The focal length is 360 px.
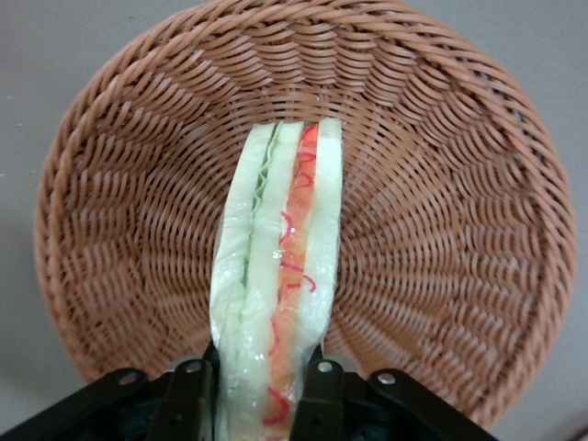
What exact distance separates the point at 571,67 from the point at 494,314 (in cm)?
15.4

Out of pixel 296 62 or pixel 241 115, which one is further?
pixel 241 115

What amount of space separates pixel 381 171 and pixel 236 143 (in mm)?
90

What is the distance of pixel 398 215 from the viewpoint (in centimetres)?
22.3

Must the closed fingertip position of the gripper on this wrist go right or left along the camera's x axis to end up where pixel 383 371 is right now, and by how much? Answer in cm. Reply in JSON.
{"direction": "right", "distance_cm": 4.0}

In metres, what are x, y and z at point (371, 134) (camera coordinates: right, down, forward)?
(0.044, -0.054, 0.210)

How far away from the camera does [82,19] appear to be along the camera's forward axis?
21.5 cm

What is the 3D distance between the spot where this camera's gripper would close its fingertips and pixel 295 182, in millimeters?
73

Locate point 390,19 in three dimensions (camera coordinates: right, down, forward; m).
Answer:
(0.042, -0.091, 0.158)

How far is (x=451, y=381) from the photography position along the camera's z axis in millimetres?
227

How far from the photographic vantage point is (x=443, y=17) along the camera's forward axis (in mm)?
207

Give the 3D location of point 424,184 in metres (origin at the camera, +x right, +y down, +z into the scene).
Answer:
(0.079, -0.025, 0.218)

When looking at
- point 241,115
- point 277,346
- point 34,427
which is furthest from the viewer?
point 241,115

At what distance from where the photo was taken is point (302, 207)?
15.7 cm

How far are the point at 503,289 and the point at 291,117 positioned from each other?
0.161 meters

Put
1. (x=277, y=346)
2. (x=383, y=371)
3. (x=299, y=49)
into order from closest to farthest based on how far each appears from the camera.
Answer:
1. (x=383, y=371)
2. (x=277, y=346)
3. (x=299, y=49)

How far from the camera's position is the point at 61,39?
21.8cm

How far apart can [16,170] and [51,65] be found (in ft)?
0.248

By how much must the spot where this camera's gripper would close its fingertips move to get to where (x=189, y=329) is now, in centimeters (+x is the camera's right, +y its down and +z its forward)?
(-6.4, 2.2, 9.1)

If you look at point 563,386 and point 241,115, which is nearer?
point 241,115

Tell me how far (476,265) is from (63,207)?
9.64 inches

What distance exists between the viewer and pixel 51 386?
291mm

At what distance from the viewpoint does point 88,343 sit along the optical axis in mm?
218

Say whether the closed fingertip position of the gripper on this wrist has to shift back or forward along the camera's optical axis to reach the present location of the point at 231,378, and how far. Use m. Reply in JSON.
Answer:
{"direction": "back", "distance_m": 0.035}

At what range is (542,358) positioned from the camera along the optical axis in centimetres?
19.5

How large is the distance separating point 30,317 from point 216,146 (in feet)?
0.669

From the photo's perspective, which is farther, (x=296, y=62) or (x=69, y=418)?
(x=296, y=62)
